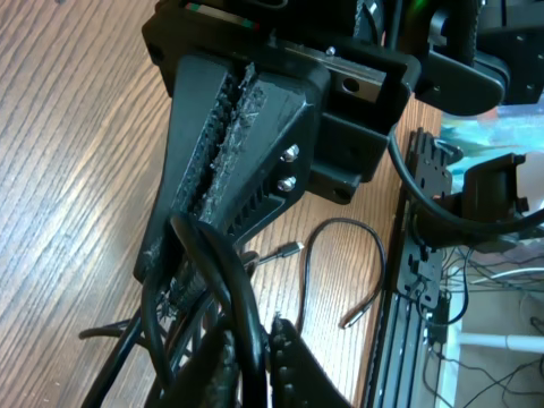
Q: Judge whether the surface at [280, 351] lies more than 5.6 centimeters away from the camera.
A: Yep.
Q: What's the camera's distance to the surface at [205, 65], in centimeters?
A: Approx. 12.0 centimeters.
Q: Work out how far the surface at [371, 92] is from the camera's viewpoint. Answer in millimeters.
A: Approx. 126 millimeters.
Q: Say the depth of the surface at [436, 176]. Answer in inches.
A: Approx. 20.3 inches.
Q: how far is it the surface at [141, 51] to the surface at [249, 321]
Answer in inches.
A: Approx. 14.8 inches.
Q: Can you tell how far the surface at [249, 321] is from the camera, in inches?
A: Approx. 3.2 inches.
